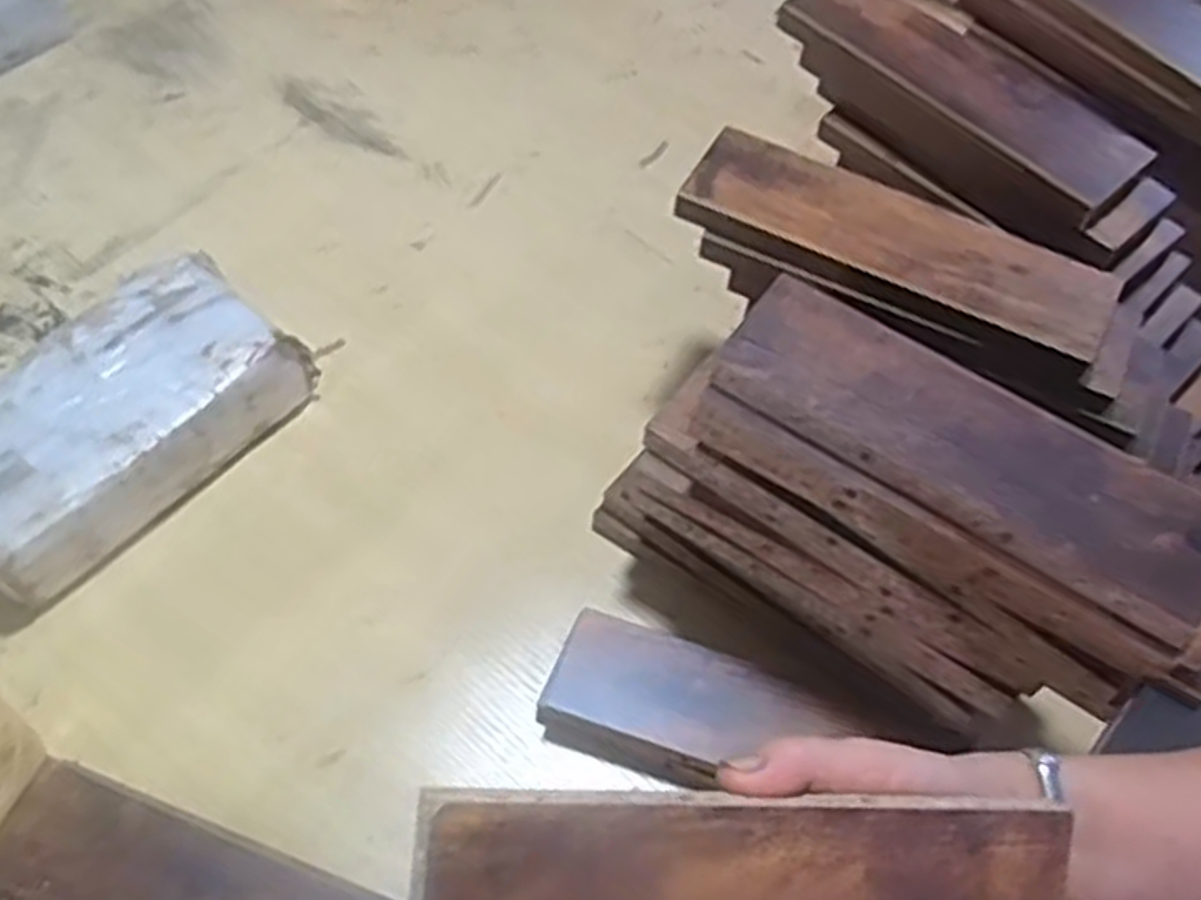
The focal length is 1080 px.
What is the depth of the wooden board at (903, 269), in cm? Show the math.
Edge pixels: (686, 177), (1125, 357)
Real size: about 23.7 cm
Size in the image = sqrt((1125 - 686)^2 + (357 - 177)^2) = 474 px
Depth = focal length * real size / size in the image = 1080 * 23.7 / 474 = 54.0 cm
